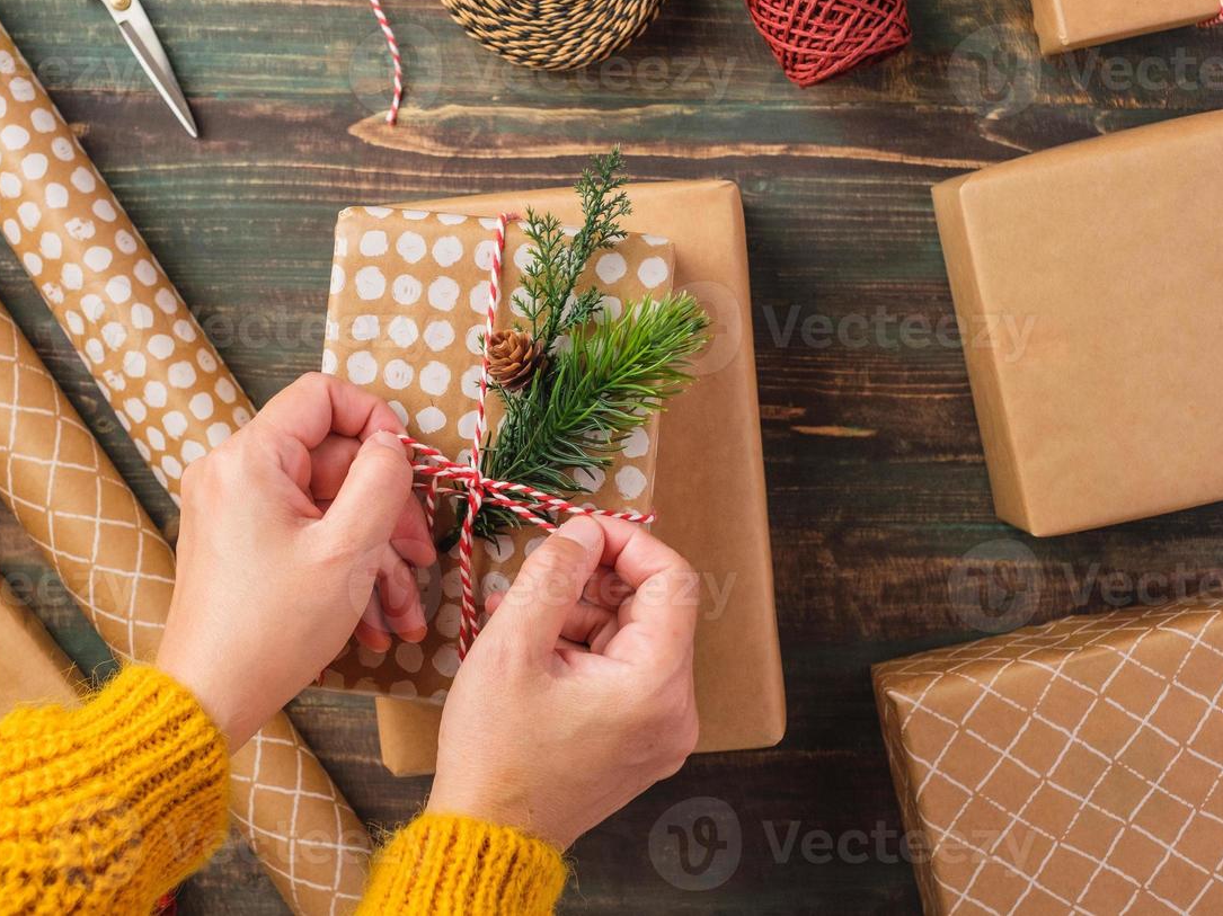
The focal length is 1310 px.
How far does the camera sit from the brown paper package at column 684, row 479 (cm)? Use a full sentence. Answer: From the viewpoint of this photo, the brown paper package at column 684, row 479 is 52.5 centimetres away.
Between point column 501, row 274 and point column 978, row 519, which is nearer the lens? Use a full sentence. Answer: Comparing how far point column 978, row 519 and point column 501, row 274 are from the camera, the nearer is point column 501, row 274.
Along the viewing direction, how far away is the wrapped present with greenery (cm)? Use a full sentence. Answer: The range from the camera to the wrapped present with greenery is 45.7 centimetres.
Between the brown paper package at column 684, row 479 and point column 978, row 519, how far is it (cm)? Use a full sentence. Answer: Measured in 3D, the distance from point column 978, row 519 to the brown paper package at column 684, row 479 is 15.8 centimetres.
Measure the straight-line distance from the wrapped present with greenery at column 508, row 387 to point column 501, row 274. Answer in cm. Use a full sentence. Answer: distance from the wrapped present with greenery at column 508, row 387 to point column 501, row 274 is roughly 4.9 centimetres
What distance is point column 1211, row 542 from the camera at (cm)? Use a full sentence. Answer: The estimated depth of point column 1211, row 542 from the camera is 58.9 centimetres.
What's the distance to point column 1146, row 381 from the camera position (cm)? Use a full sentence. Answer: Relative to the camera, point column 1146, row 381 sits at a depth of 53.1 centimetres.
